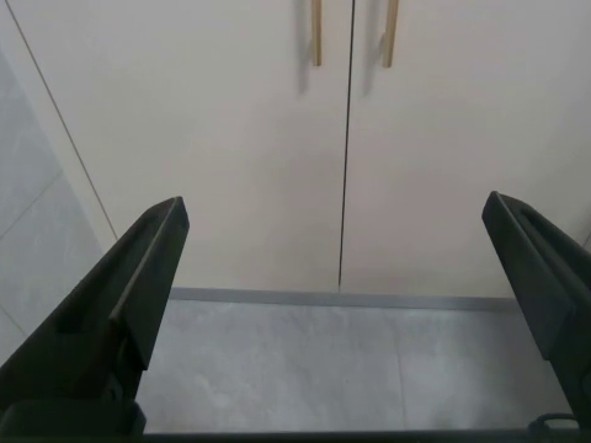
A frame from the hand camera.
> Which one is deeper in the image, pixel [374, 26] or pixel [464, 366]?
Pixel [464, 366]
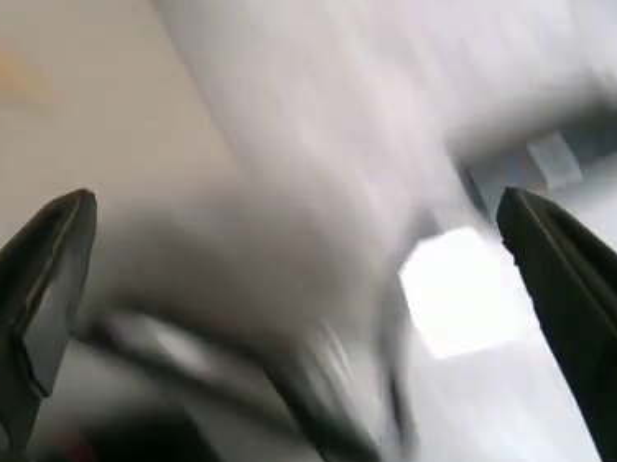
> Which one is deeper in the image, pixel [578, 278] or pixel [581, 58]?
Pixel [581, 58]
